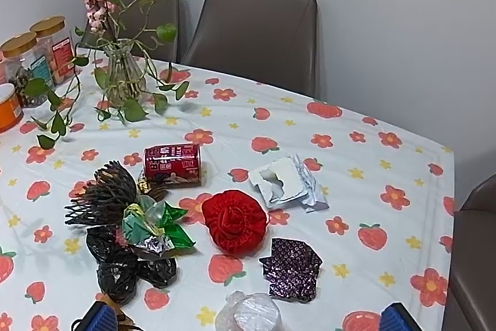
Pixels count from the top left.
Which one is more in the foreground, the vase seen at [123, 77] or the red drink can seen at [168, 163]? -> the red drink can
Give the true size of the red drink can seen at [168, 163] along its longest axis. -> 8.9 centimetres
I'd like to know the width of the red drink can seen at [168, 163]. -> 6.3 centimetres
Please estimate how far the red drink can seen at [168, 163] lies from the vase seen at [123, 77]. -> 28.4 centimetres
